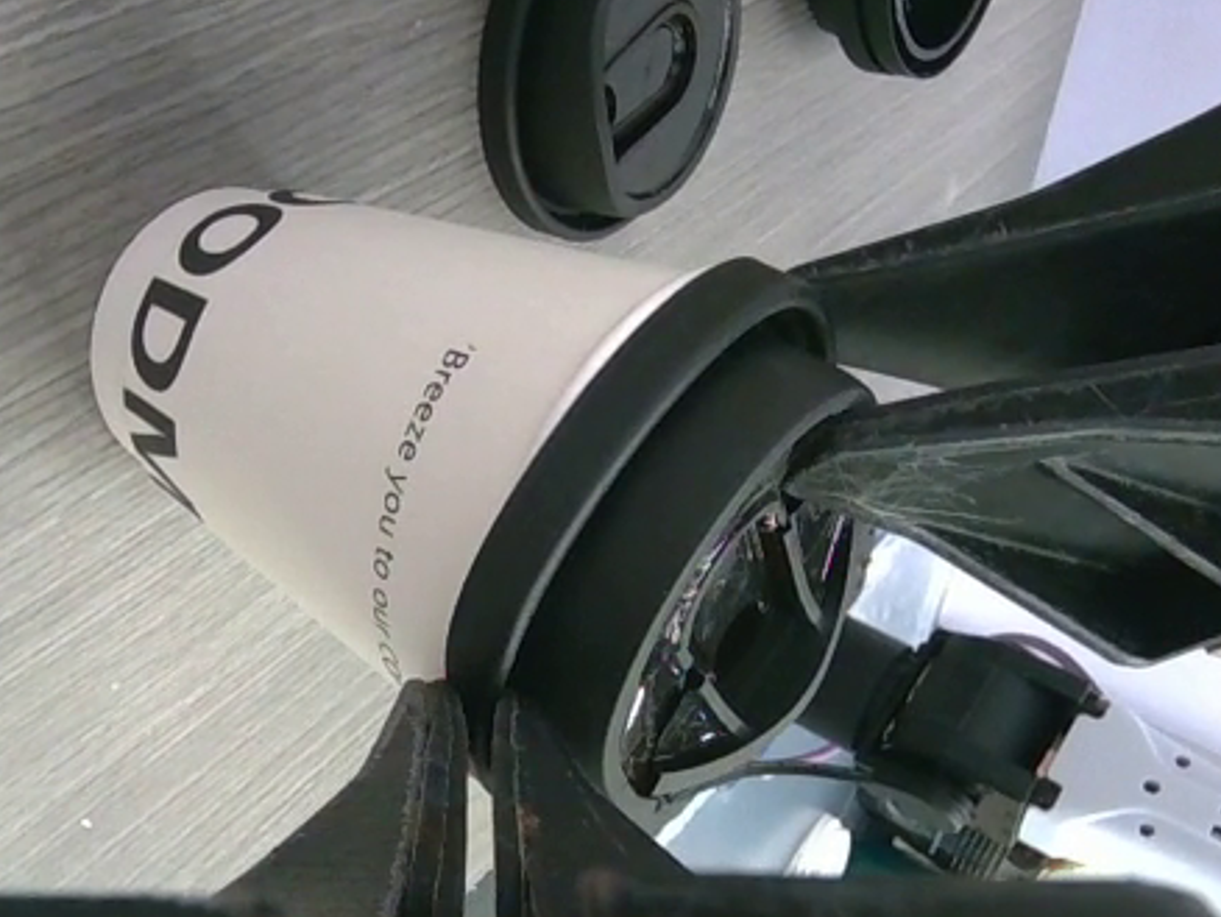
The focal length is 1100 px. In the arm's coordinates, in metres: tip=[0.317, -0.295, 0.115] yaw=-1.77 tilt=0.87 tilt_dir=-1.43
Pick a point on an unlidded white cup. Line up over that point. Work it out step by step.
Unlidded white cup: pixel (341, 377)
Where the gripper would land: (320, 605)
Gap right in the picture ~ 0.010 m
Gap up in the picture ~ 0.034 m
Picture right, in the arm's axes = (cos(yaw), sin(yaw)) = (cos(-1.77), sin(-1.77)) = (-0.198, -0.980)
Picture up, in the arm's axes = (-sin(yaw), cos(yaw)) = (0.980, -0.198)
Move = gap right * picture right + gap up * picture up = 0.010 * (-0.198, -0.980) + 0.034 * (0.980, -0.198) = (0.031, -0.017) m
Goal = tip + move = (0.317, -0.295) + (0.031, -0.017) = (0.348, -0.312) m
Distance to move = sqrt(0.031**2 + (-0.017)**2) = 0.035 m
Lined up before moving (within 0.02 m)? 0.035 >= 0.02, so no
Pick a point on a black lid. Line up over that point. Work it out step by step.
Black lid: pixel (614, 15)
Where the gripper would land: (320, 605)
Gap right in the picture ~ 0.141 m
Gap up in the picture ~ 0.060 m
Picture right, in the arm's axes = (cos(yaw), sin(yaw)) = (cos(-1.77), sin(-1.77)) = (-0.198, -0.980)
Picture up, in the arm's axes = (-sin(yaw), cos(yaw)) = (0.980, -0.198)
Move = gap right * picture right + gap up * picture up = 0.141 * (-0.198, -0.980) + 0.060 * (0.980, -0.198) = (0.031, -0.150) m
Goal = tip + move = (0.317, -0.295) + (0.031, -0.150) = (0.348, -0.445) m
Distance to move = sqrt(0.031**2 + (-0.150)**2) = 0.153 m
Lined up before moving (within 0.02 m)? 0.153 >= 0.02, so no
